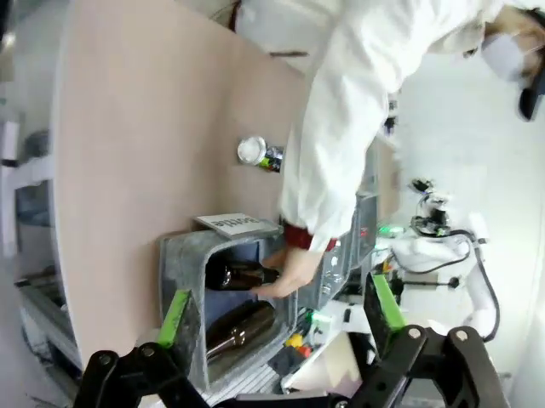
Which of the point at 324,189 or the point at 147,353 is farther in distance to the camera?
the point at 324,189

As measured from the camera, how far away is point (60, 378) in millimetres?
690

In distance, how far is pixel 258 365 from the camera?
1.561 ft

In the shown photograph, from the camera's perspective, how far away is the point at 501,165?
275.1 centimetres

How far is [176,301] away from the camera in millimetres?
123

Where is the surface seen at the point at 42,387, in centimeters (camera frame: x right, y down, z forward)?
(-82.6, 64.1, 74.1)

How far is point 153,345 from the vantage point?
0.315 ft

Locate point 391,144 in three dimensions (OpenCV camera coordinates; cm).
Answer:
(100.1, -54.6, 244.0)

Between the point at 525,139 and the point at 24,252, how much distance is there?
4.213m

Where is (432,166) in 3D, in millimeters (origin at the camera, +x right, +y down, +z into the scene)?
(1831, -488, 3203)

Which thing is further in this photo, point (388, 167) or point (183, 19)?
point (388, 167)

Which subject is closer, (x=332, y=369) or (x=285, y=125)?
(x=285, y=125)

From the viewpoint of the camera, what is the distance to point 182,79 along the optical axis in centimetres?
41.4

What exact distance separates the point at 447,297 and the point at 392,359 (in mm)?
3168

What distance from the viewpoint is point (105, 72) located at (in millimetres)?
306

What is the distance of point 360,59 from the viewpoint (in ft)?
1.202

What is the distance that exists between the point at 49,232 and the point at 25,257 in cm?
14.1

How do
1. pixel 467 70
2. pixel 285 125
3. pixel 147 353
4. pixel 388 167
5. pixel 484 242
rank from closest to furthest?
pixel 147 353 → pixel 285 125 → pixel 484 242 → pixel 388 167 → pixel 467 70

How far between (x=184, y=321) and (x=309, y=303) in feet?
1.903

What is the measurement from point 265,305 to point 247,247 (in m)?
0.117

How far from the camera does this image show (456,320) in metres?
2.576

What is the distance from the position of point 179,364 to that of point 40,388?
1177 millimetres

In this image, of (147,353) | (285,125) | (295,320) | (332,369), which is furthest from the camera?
(332,369)
